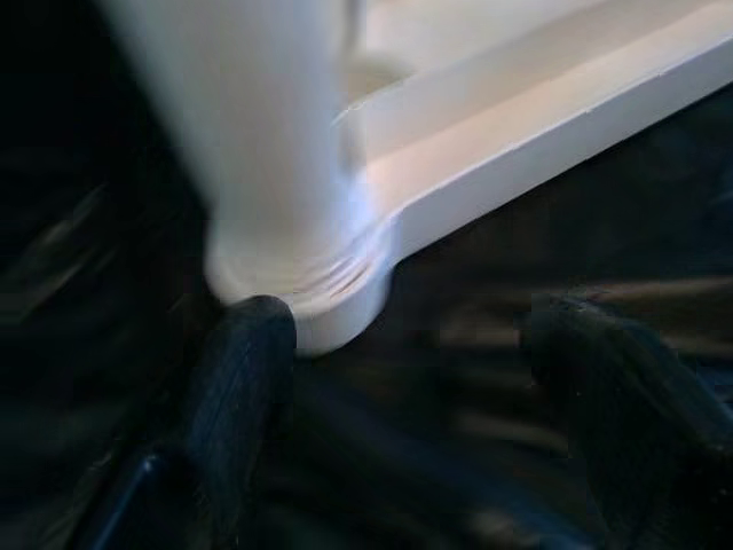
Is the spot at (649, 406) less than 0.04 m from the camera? No
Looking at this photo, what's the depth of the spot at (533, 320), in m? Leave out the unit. 0.09
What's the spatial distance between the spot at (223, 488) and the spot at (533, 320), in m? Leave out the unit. 0.06
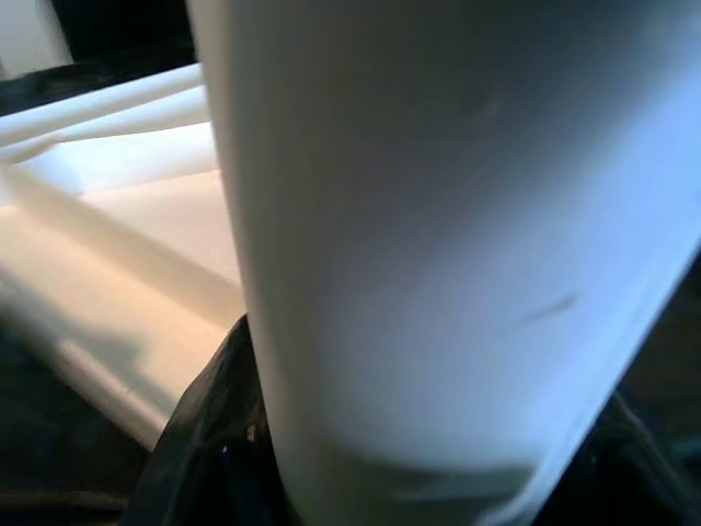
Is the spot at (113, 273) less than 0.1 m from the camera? No
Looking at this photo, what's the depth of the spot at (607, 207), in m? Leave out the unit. 0.05
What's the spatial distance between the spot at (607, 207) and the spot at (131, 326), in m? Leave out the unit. 0.18
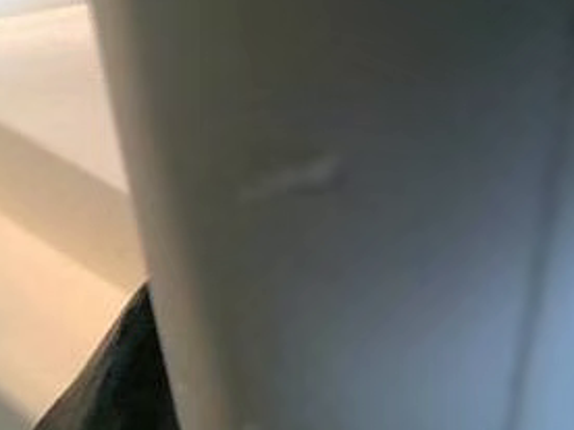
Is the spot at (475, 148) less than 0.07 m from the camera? Yes
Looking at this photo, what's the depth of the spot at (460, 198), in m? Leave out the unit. 0.05
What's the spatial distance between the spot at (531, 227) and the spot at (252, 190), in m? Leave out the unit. 0.02
